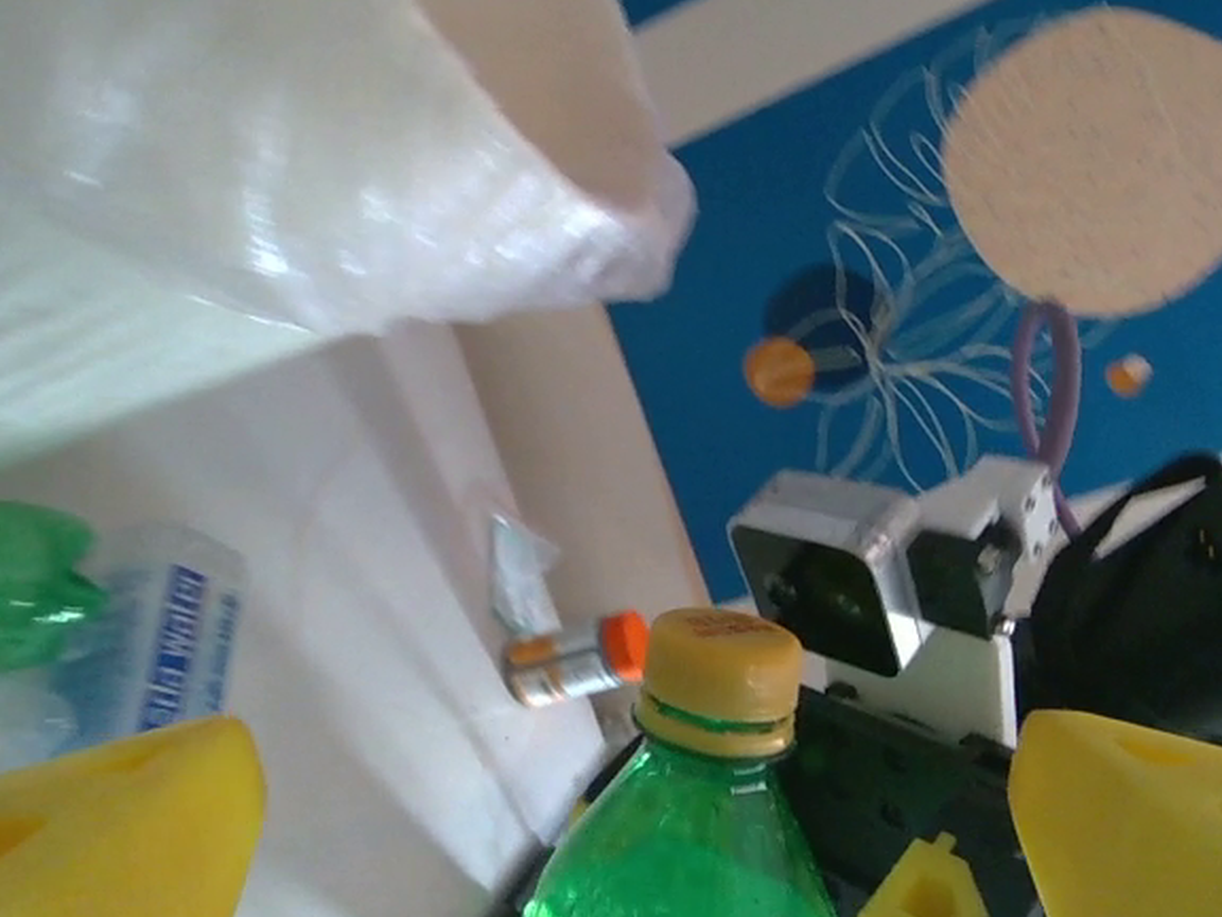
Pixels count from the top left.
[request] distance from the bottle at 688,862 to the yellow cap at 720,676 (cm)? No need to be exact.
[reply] 4cm
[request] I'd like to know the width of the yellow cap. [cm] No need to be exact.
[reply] 3cm
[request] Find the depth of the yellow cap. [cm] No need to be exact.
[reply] 15cm
